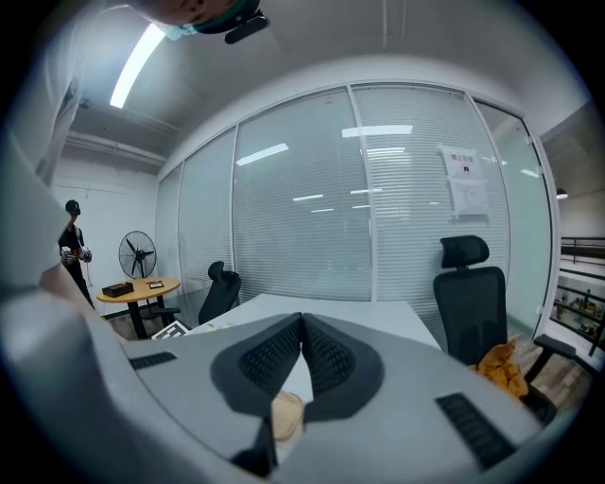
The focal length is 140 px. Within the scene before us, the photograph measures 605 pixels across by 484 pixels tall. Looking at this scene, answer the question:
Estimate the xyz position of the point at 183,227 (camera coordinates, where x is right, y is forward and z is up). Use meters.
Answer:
(-1.468, 1.434, 0.186)

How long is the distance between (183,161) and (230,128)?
965mm

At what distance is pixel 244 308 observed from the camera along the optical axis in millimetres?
782

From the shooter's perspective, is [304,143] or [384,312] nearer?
[384,312]

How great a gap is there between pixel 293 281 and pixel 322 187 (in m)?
0.657

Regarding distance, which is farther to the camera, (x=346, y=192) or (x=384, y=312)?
(x=346, y=192)

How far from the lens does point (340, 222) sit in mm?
850

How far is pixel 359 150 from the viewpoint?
2.604ft

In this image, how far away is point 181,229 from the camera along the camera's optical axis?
4.762ft

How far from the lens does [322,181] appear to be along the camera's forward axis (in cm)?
87.9

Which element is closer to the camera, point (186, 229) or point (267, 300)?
point (267, 300)

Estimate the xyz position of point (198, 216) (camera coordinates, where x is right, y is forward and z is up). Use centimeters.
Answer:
(-112.4, 131.0, 28.4)

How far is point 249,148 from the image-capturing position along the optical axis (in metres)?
1.078

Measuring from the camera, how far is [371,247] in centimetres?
79.5

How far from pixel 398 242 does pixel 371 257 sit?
0.181 m

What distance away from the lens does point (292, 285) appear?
965 mm

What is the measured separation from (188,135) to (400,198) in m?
2.766

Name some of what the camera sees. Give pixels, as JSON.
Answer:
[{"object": "person", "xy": [72, 247]}]
